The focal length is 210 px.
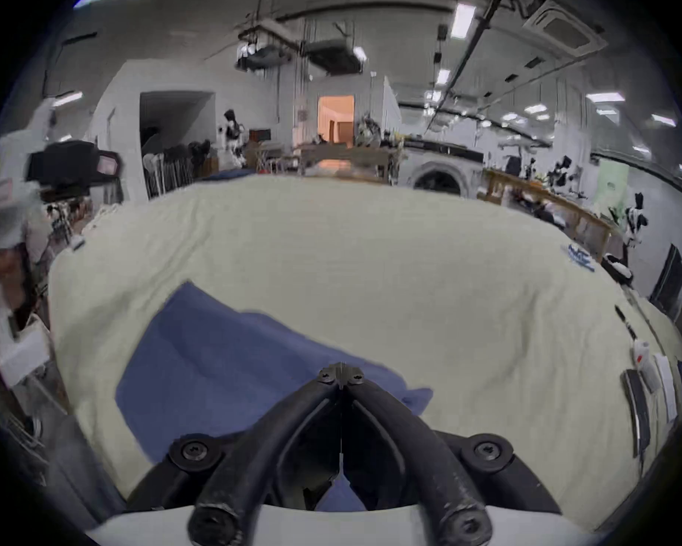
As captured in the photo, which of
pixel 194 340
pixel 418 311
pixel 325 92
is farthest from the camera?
pixel 325 92

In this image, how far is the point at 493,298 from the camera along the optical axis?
0.840ft

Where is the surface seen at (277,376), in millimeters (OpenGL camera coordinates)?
(-57, -93, -170)

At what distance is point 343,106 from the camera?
507.6cm

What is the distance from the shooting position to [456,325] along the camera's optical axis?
21.9cm

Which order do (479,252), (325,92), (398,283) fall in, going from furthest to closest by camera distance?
(325,92) → (479,252) → (398,283)

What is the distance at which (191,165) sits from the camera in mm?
3604

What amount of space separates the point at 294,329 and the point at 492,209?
3.092ft

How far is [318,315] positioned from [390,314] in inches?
3.18

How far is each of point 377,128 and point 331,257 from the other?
1.699 m

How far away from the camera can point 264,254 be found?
333mm

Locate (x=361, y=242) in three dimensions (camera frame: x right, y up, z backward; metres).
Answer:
(0.037, 0.056, -0.381)

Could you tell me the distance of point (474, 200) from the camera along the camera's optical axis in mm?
832

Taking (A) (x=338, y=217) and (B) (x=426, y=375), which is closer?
(B) (x=426, y=375)

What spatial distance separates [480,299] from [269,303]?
11.10 inches

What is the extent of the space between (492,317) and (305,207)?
0.494m

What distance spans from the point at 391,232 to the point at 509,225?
0.512 m

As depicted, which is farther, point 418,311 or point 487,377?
point 418,311

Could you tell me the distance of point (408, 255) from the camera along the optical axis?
34.9cm

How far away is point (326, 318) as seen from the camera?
0.227 m

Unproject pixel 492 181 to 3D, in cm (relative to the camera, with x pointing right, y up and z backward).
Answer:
(111.0, 66.9, -119.8)

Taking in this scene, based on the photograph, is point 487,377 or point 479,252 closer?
point 487,377

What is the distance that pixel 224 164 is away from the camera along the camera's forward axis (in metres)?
4.189
